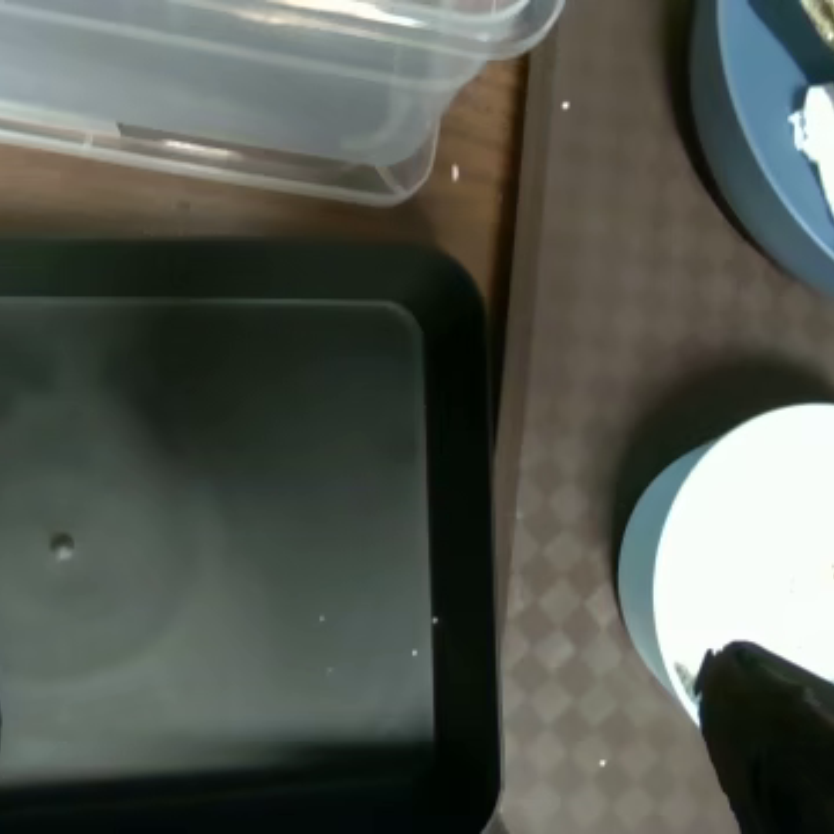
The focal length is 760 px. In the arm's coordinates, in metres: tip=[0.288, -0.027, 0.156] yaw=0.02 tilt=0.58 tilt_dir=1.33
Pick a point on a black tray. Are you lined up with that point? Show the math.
Black tray: pixel (283, 357)
Where the gripper would land: (258, 567)
Gap right in the picture ~ 0.007 m
Gap up in the picture ~ 0.071 m
Picture right, in the arm's axes = (cos(yaw), sin(yaw)) = (cos(0.02), sin(0.02)) = (1.000, 0.020)
Picture up, in the arm's axes = (-sin(yaw), cos(yaw)) = (-0.020, 1.000)
Move = gap right * picture right + gap up * picture up = 0.007 * (1.000, 0.020) + 0.071 * (-0.020, 1.000) = (0.006, 0.071) m
Goal = tip + move = (0.288, -0.027) + (0.006, 0.071) = (0.294, 0.044) m
Distance to move = sqrt(0.006**2 + 0.071**2) = 0.071 m
Lined up (within 0.02 m)? 0.071 >= 0.02, so no
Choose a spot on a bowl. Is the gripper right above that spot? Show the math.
Bowl: pixel (805, 547)
Where the gripper would land: (258, 567)
Gap right in the picture ~ 0.192 m
Gap up in the picture ~ 0.007 m
Picture right, in the arm's axes = (cos(yaw), sin(yaw)) = (cos(0.02), sin(0.02)) = (1.000, 0.020)
Picture up, in the arm's axes = (-sin(yaw), cos(yaw)) = (-0.020, 1.000)
Move = gap right * picture right + gap up * picture up = 0.192 * (1.000, 0.020) + 0.007 * (-0.020, 1.000) = (0.192, 0.011) m
Goal = tip + move = (0.288, -0.027) + (0.192, 0.011) = (0.480, -0.016) m
Distance to move = sqrt(0.192**2 + 0.011**2) = 0.192 m
Lined up (within 0.02 m)? 0.192 >= 0.02, so no
